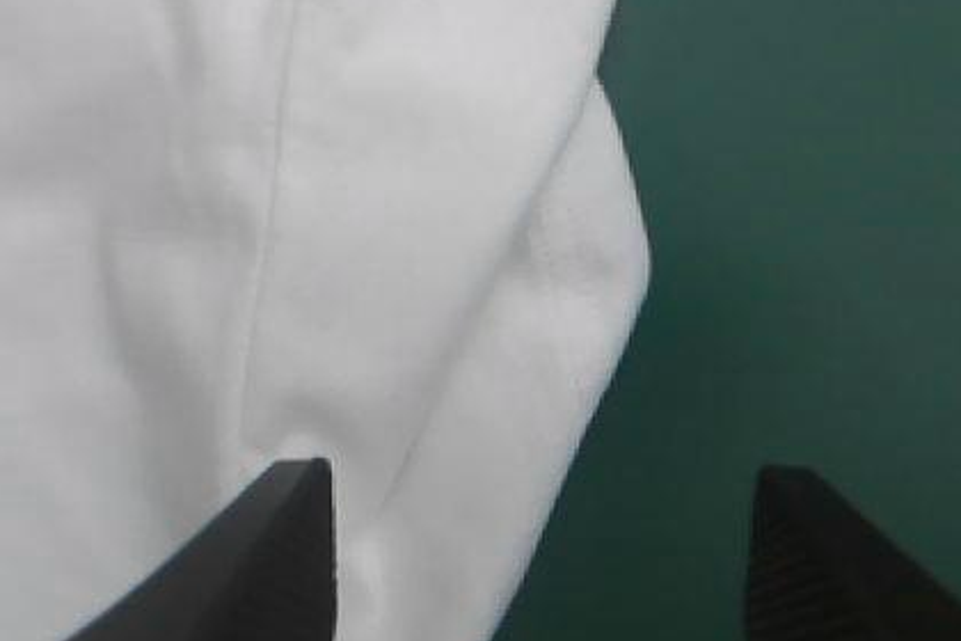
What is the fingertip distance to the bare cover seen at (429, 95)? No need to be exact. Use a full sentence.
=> The bare cover seen at (429, 95) is located 4 in from the end effector's fingertips.
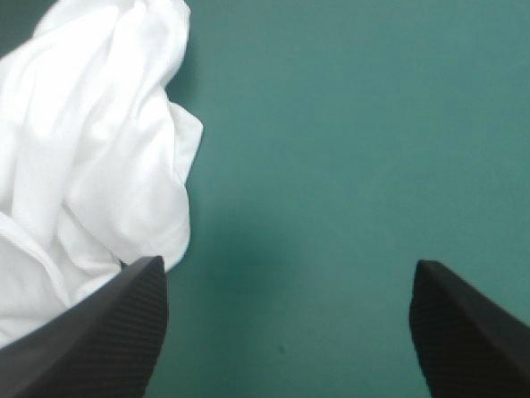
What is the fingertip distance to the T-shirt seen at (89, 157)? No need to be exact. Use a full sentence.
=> The T-shirt seen at (89, 157) is located 8 in from the end effector's fingertips.
